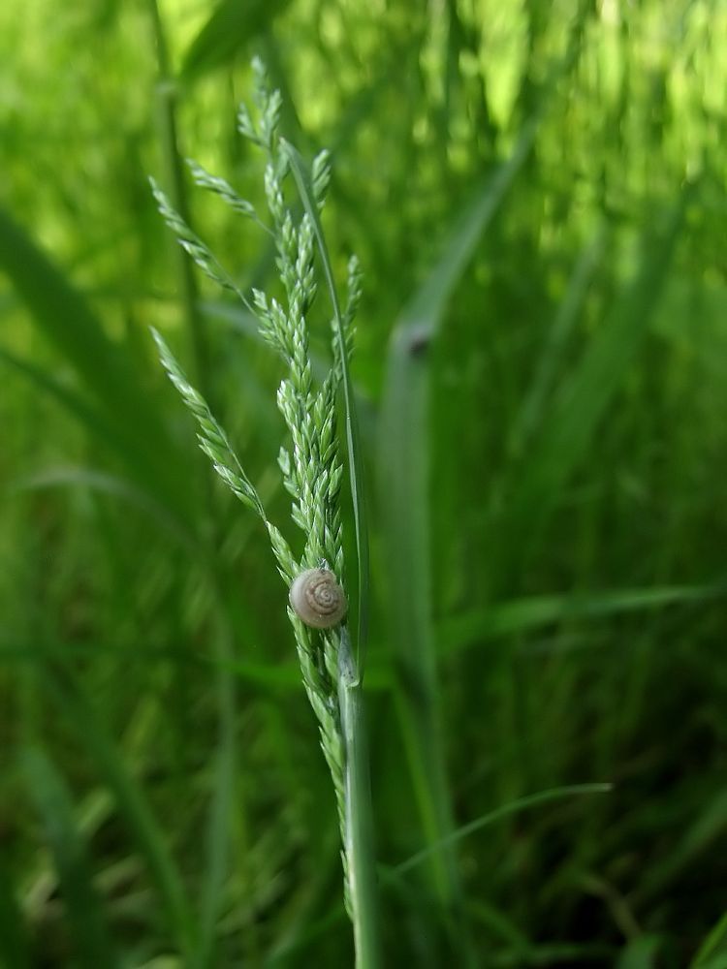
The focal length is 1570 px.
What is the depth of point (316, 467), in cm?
17.7
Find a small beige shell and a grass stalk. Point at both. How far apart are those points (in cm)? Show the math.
Small beige shell: pixel (318, 599), depth ≈ 17.9 cm
Grass stalk: pixel (301, 476), depth ≈ 17.8 cm
Offset in the image plane ≈ 1.4 cm
Depth offset = 17.9 − 17.8 = 0.1 cm
Distance = √(offset in the image plane² + depth offset²) = √(1.4² + 0.1²) = 1.4 cm
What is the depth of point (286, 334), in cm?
18.4
